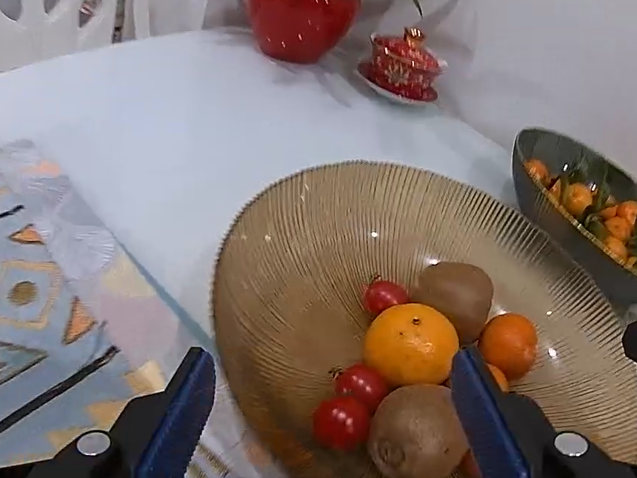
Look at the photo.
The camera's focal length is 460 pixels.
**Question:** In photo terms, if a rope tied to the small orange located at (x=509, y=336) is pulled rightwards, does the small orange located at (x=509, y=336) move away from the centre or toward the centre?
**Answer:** Away from the centre.

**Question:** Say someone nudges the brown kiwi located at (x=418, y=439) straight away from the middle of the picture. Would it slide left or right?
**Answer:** Right.

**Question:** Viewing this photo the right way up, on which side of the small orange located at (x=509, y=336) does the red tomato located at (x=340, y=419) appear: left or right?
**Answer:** Left.

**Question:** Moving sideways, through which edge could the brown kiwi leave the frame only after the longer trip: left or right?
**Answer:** Left.

